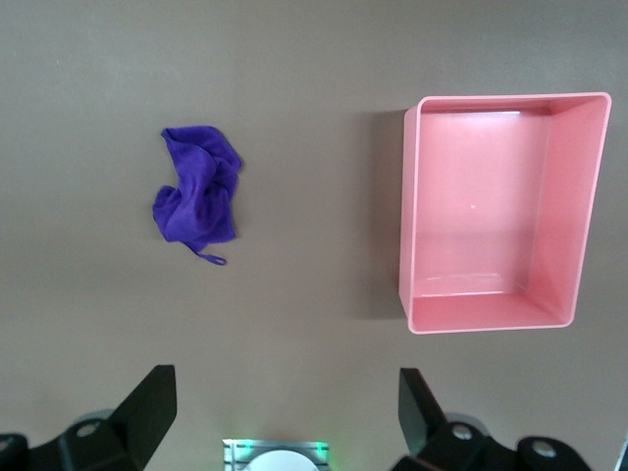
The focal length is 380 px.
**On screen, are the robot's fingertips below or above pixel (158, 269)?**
below

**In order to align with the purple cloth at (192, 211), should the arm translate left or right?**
left

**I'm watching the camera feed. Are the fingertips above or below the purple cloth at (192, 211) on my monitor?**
below

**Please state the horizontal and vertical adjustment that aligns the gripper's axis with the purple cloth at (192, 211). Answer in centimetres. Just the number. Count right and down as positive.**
(-15.4, -5.3)

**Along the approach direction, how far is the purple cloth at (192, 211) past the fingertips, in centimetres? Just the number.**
36.2

